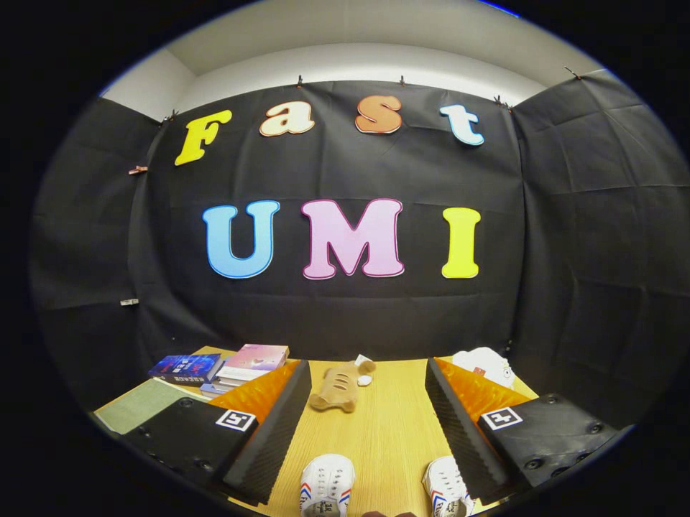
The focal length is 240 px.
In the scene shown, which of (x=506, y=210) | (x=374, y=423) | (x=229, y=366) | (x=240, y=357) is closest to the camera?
(x=374, y=423)

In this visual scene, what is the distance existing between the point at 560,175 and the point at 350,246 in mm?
893

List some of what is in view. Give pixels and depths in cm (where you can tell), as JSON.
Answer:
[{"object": "wooden table", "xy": [384, 430], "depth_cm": 36.7}, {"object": "tan plush toy", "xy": [338, 388], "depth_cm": 48.7}, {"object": "green mat", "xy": [140, 406]}, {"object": "white plush", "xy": [484, 365], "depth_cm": 43.7}]

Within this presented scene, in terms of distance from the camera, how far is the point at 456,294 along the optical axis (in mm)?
799

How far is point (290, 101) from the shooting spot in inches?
30.48

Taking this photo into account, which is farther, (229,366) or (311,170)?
(311,170)

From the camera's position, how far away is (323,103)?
0.767 m

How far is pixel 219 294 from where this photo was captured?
84.3cm

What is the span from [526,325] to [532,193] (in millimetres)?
659

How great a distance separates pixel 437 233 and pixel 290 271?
1.776ft

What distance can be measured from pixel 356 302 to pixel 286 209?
0.447 meters

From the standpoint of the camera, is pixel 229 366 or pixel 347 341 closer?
pixel 229 366

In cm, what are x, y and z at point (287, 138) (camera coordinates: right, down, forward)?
(-23.5, -52.7, 78.4)

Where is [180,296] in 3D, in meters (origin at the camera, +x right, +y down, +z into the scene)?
(-0.755, 0.185, 0.866)

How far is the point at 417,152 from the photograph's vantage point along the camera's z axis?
2.537 feet

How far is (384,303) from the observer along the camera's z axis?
79.7 centimetres

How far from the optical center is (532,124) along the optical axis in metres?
0.626

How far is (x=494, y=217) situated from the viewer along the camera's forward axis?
780 mm
